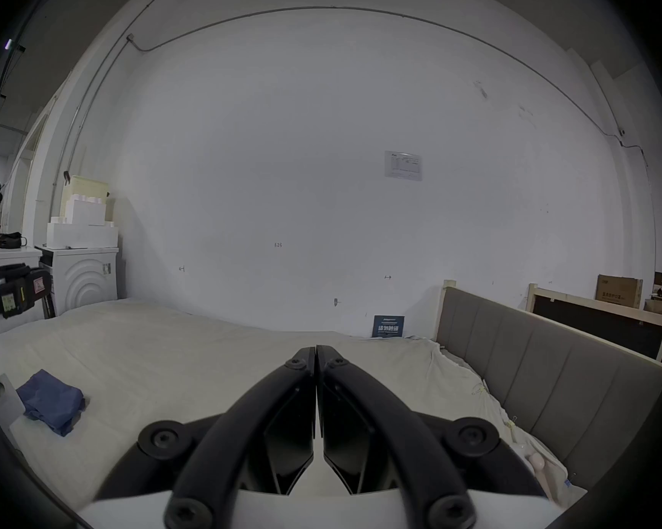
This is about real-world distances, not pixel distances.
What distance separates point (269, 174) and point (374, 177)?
58.7 centimetres

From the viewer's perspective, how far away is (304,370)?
8.1 cm

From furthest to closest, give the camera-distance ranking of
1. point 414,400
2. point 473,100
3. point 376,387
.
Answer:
1. point 473,100
2. point 414,400
3. point 376,387

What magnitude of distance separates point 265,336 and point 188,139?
1370mm

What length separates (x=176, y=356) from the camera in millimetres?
638

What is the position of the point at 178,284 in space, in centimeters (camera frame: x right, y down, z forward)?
(-97.1, 13.8, 116.5)

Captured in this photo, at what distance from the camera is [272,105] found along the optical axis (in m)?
1.084

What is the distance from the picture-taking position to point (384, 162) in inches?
43.58

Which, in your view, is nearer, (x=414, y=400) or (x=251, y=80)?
(x=414, y=400)

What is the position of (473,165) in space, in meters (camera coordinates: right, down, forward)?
(0.911, -0.610, 1.093)

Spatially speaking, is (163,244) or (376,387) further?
(163,244)

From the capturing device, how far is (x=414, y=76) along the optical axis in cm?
104.6

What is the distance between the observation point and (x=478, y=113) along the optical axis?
105.4 cm

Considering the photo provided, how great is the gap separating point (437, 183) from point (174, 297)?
5.862 ft

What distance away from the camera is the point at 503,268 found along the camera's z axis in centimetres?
113.6

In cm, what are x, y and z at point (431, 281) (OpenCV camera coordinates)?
(56.9, 9.9, 115.1)

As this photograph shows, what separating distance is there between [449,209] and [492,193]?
374 mm

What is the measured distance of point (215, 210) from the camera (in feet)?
3.722

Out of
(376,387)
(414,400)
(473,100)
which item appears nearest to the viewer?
(376,387)

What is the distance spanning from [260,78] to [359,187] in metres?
1.058

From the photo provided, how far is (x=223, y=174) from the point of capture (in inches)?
44.03

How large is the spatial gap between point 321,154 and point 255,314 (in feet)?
3.218

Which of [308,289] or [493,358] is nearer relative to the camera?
[493,358]
